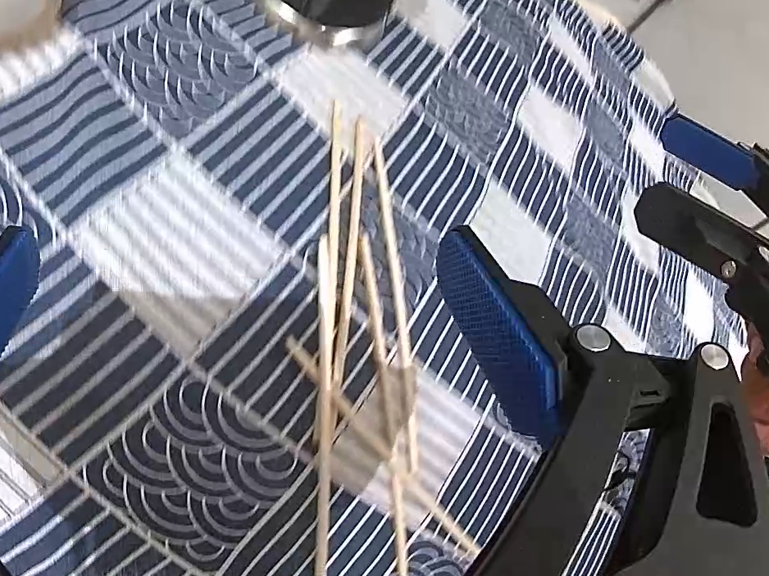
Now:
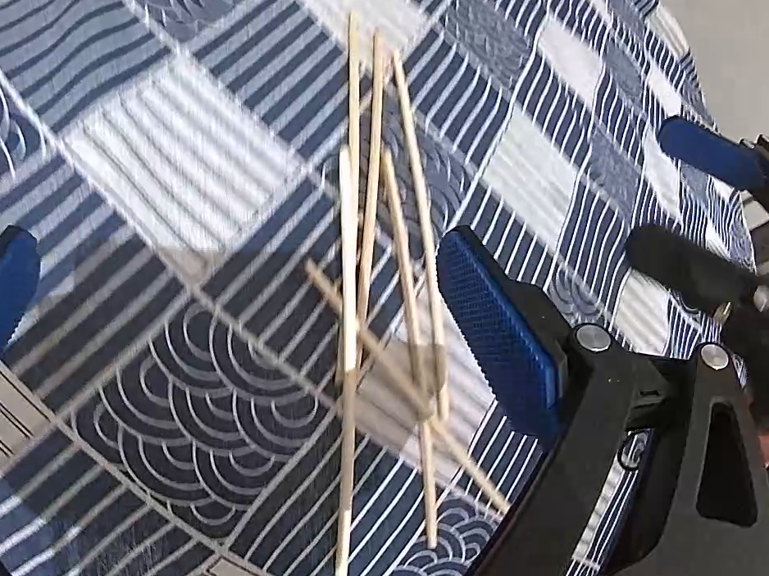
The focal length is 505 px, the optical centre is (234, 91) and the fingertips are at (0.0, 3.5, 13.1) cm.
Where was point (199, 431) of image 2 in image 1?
[192, 482]
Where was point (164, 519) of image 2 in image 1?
[162, 556]
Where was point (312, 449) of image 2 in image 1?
[292, 497]
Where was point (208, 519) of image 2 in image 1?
[200, 555]
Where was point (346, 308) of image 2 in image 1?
[322, 377]
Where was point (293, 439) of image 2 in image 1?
[275, 489]
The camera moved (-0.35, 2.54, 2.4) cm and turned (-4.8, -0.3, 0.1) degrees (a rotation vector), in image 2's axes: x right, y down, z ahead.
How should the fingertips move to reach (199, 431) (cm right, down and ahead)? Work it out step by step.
In image 1: (192, 482)
Lens distortion: too large to triangulate
Depth ≈ 14.9 cm
Right of the camera ≈ -1.3 cm
Down from the camera ≈ 12.1 cm
From the fingertips = (right, down, depth) - fingertips = (-1.3, 12.1, 14.9) - (0.0, 3.5, 13.1) = (-1.3, 8.6, 1.8) cm
Would the fingertips close on that exact spot? no
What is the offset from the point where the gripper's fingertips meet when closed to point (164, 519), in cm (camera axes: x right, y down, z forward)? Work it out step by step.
In image 1: (162, 556)
Lens distortion: too large to triangulate
Depth ≈ 12.6 cm
Right of the camera ≈ -2.4 cm
Down from the camera ≈ 14.8 cm
From the fingertips = (right, down, depth) - fingertips = (-2.4, 14.8, 12.6) - (0.0, 3.5, 13.1) = (-2.4, 11.3, -0.5) cm
Would the fingertips close on that exact spot? no
